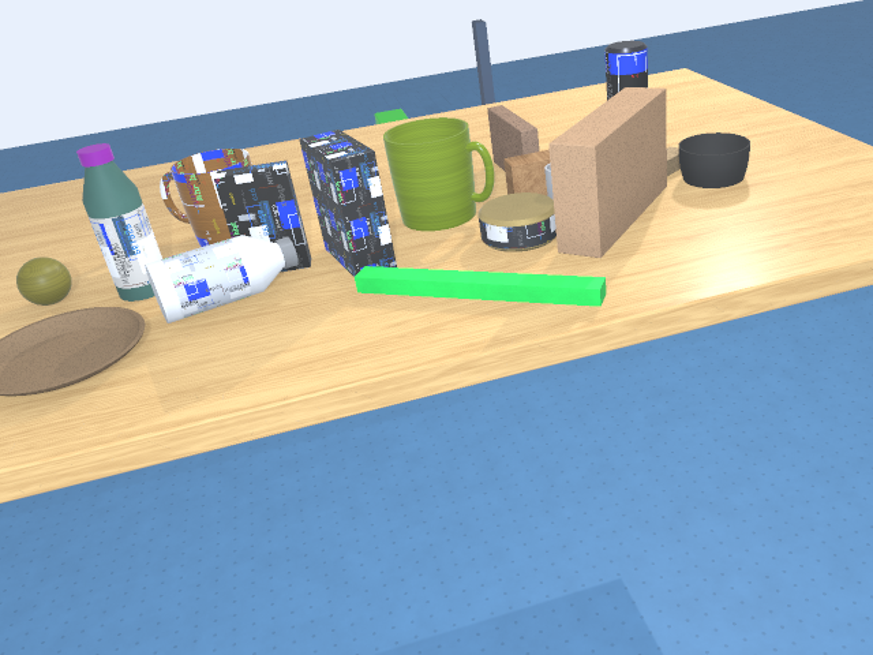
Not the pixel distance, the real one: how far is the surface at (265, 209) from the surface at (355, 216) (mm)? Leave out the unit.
103
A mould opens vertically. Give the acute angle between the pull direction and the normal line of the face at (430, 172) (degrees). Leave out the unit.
88
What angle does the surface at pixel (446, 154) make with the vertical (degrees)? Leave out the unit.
1
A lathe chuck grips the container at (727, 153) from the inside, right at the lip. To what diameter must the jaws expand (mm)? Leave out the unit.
78
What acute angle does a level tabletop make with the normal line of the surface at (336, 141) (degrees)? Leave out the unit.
90
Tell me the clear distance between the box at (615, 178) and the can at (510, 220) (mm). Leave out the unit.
15
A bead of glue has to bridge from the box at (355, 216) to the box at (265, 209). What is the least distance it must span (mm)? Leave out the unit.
20
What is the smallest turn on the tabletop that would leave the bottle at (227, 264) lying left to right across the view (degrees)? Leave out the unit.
27
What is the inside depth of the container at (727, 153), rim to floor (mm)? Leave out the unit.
38
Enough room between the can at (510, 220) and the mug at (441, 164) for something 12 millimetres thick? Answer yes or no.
yes
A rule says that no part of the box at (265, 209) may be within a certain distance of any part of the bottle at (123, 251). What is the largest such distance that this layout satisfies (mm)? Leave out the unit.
78
